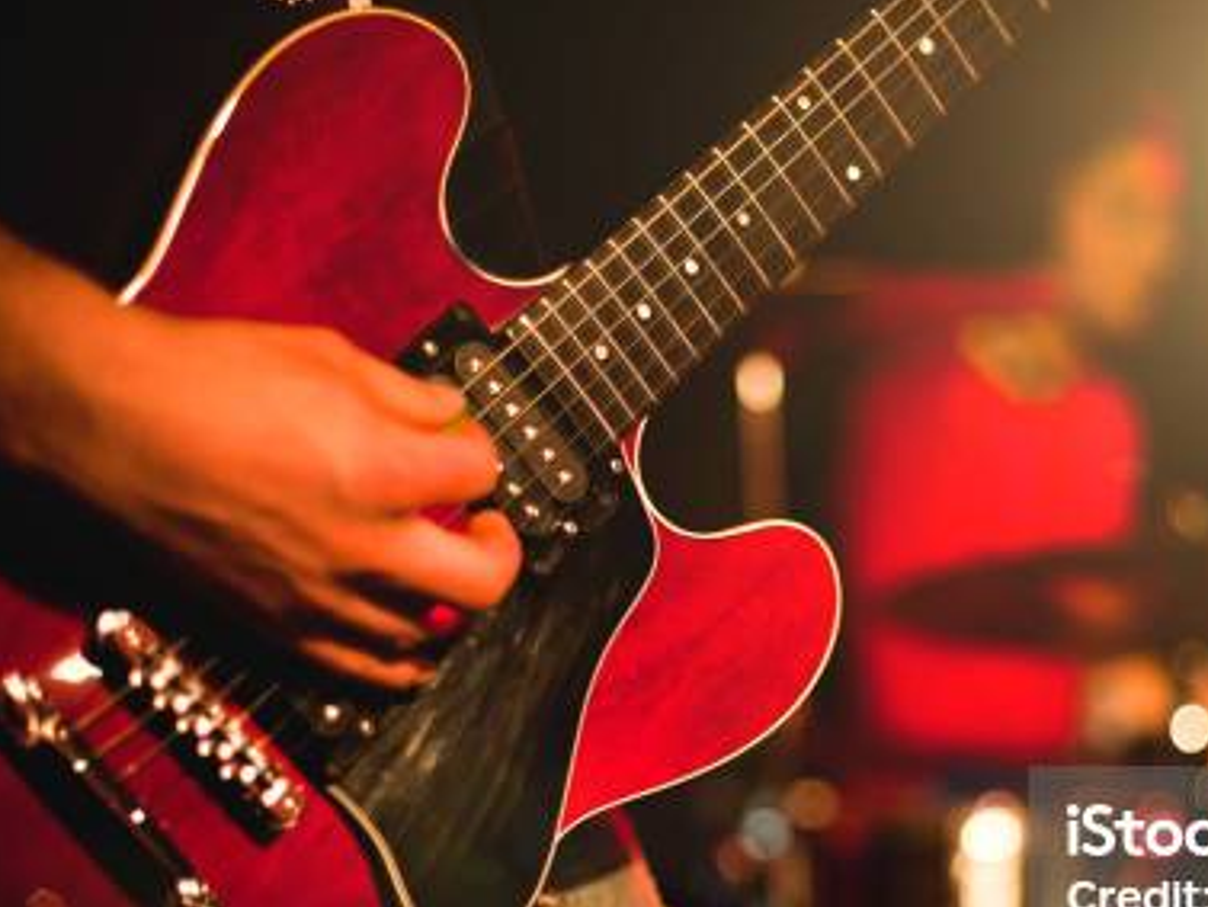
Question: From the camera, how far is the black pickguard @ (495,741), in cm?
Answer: About 87.1cm

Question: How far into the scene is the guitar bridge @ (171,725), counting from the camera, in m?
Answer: About 0.819m

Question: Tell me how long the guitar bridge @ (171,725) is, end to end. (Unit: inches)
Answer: About 3.4in

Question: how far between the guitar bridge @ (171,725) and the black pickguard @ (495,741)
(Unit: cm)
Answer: About 11.1cm

